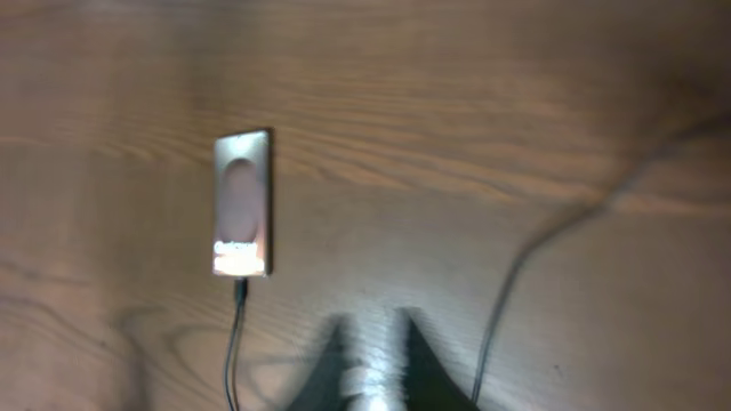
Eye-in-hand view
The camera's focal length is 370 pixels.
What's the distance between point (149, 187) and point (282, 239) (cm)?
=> Straight line: 21.3 cm.
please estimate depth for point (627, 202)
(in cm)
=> I'd say 29.4 cm.
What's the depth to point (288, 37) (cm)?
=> The depth is 42.3 cm.
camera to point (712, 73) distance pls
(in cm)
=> 28.3 cm, roughly.
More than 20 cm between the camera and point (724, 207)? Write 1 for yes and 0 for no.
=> 1
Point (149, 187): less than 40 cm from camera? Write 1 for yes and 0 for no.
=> 0
